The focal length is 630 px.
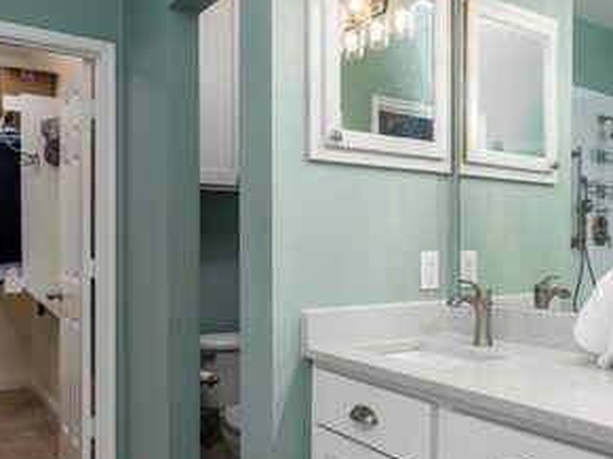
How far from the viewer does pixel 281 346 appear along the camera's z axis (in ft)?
5.77

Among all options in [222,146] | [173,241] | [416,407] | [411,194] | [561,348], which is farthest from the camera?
[222,146]

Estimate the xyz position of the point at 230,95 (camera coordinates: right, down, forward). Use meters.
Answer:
(-0.34, -0.62, 3.06)

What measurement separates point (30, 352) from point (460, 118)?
168 inches

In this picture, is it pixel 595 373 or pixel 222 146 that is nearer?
pixel 595 373

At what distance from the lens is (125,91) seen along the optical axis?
3.01 metres

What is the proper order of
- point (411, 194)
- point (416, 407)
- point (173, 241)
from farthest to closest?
point (173, 241) > point (411, 194) > point (416, 407)

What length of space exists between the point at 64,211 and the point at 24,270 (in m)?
0.91

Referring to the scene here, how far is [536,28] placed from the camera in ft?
6.19

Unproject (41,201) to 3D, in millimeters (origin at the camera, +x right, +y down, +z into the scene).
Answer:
(-1445, -147, 3733)

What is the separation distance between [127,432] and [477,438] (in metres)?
2.12

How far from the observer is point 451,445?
129 cm

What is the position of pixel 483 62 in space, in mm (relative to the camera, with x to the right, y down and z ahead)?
(594, -554, 2071)

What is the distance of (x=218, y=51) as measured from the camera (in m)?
3.05

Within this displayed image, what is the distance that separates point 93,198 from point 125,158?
0.24 metres

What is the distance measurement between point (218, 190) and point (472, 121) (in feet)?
5.17

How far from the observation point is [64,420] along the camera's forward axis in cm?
336

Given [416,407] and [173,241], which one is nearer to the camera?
[416,407]

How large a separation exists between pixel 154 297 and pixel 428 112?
4.38 feet

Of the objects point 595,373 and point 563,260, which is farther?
point 563,260

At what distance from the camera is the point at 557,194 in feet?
5.97

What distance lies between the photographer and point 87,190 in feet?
9.83

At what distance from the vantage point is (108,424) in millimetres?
2919
